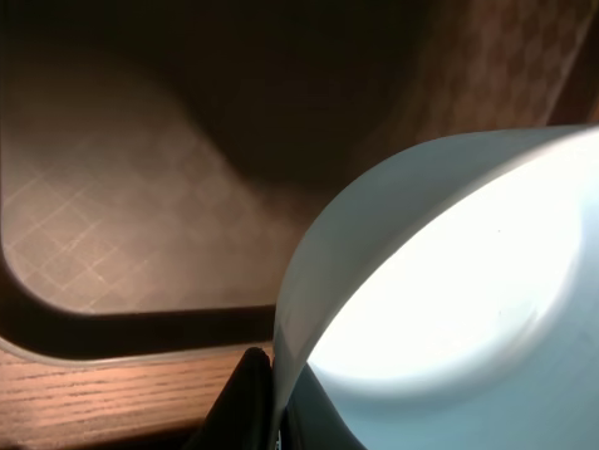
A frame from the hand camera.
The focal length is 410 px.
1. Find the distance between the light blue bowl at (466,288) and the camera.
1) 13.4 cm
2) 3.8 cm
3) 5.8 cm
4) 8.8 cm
1)
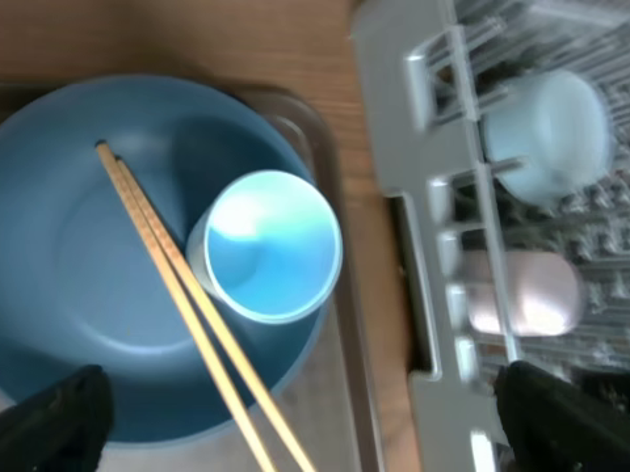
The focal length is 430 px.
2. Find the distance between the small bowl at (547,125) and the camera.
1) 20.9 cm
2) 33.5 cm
2)
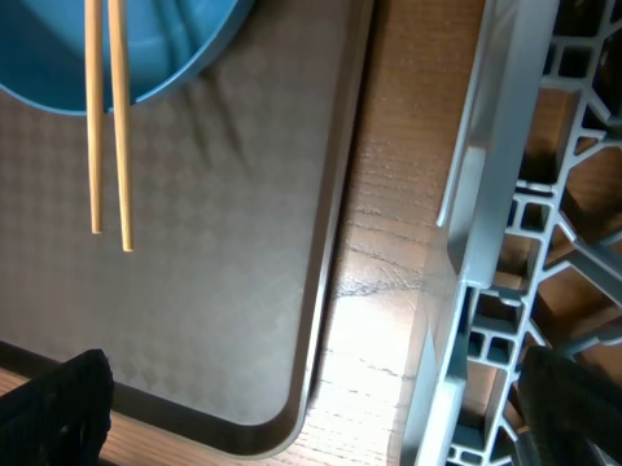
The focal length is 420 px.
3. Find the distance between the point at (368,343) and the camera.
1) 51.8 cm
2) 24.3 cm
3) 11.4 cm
2)
